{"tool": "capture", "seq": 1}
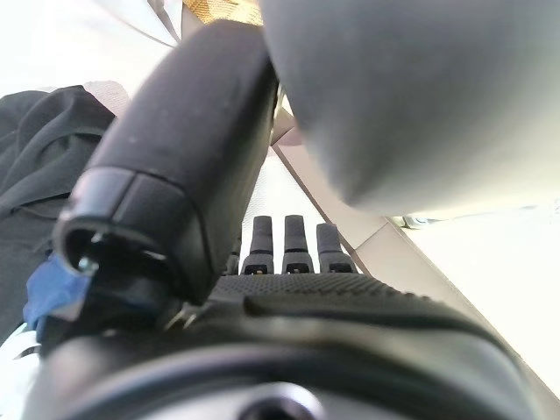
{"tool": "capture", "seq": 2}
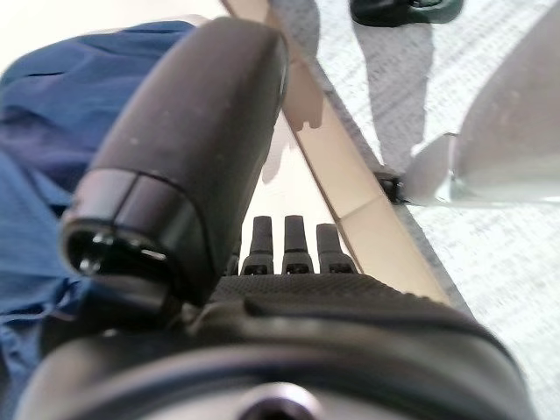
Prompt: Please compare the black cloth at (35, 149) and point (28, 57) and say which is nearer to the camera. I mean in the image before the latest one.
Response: black cloth at (35, 149)

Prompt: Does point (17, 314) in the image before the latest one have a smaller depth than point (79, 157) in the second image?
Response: no

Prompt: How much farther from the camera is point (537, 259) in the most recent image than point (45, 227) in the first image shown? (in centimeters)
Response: 26.6

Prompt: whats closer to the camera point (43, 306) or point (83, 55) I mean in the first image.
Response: point (43, 306)

